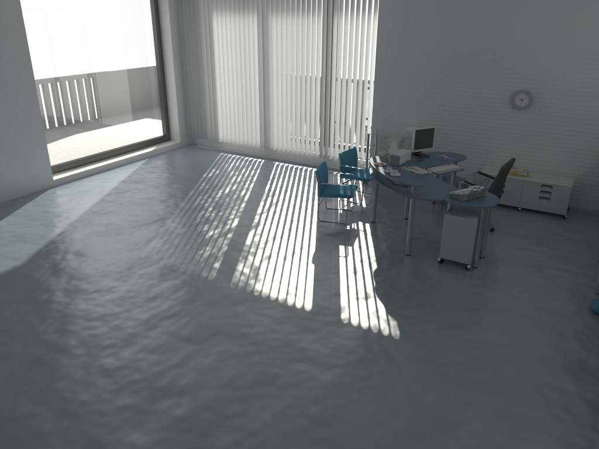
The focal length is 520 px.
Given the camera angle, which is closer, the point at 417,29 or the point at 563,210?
the point at 563,210

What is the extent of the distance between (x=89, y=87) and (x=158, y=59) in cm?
171

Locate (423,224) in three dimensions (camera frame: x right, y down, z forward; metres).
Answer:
(1.68, 0.00, 7.03)

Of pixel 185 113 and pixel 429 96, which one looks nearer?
pixel 429 96

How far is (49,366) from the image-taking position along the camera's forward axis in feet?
13.8

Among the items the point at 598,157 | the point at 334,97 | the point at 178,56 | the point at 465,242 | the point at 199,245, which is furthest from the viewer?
the point at 178,56

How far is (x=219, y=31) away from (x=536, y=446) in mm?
8608

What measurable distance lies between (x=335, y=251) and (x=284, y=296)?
48.1 inches

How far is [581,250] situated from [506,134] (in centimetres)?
219

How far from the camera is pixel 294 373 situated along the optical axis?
4.15 meters

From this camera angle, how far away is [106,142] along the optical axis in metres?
9.56

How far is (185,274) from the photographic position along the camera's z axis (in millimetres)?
5672

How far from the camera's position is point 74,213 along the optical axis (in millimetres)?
7314

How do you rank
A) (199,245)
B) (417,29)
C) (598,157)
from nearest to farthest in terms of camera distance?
(199,245), (598,157), (417,29)

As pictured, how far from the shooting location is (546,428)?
362cm

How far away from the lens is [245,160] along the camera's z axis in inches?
389

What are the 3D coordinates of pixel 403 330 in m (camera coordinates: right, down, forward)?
(0.94, 0.96, 4.72)

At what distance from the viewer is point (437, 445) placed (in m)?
3.47

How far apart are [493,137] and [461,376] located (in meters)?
4.73

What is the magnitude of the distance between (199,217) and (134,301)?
2.26m

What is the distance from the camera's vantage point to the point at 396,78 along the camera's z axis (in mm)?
8232

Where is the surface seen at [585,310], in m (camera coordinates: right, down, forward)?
(2.77, 0.84, 5.04)

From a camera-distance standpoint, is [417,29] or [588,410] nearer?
[588,410]
